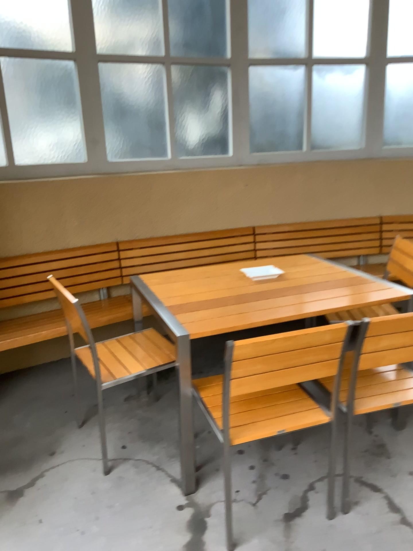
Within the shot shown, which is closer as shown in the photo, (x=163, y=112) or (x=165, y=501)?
(x=165, y=501)

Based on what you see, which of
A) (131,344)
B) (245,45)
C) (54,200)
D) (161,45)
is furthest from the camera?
(245,45)

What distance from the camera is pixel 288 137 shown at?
3676mm

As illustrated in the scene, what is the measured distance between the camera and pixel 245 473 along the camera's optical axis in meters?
2.04

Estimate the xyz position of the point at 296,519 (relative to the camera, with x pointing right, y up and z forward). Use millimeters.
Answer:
(358, -978, 1790)

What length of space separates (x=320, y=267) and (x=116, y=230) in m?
1.46

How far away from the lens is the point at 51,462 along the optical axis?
7.00 feet

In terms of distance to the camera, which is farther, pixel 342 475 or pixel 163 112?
pixel 163 112

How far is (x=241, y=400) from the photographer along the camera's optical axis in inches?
70.3

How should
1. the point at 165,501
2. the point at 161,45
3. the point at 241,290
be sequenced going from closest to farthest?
the point at 165,501 → the point at 241,290 → the point at 161,45

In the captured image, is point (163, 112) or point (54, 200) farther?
point (163, 112)

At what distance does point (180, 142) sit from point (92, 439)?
2199 millimetres

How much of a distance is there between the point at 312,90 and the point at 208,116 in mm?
872

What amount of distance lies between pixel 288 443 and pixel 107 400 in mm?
1039

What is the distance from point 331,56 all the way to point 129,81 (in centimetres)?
160

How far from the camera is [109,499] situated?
1.92 m

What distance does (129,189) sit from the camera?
319 cm

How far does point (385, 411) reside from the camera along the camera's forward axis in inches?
93.6

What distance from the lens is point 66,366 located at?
309 cm

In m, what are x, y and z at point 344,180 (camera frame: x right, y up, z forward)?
(1.12, 0.72, 3.69)

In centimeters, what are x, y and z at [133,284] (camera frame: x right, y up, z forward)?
(-36, -7, 226)

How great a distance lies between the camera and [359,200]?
3740 mm

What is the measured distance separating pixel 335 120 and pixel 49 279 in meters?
2.72
